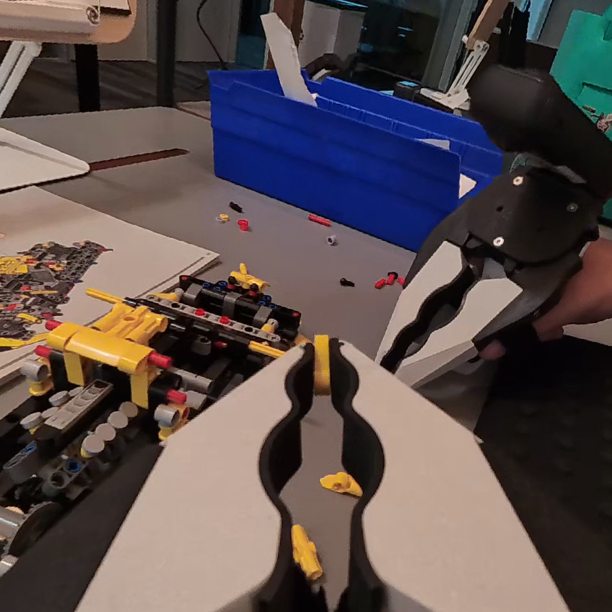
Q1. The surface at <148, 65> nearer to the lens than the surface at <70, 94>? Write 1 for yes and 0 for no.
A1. 0

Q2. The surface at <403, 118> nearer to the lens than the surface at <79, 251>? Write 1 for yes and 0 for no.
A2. 0

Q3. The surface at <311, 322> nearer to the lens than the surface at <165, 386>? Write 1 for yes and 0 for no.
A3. 0

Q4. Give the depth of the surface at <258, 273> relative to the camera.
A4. It's roughly 441 mm from the lens.

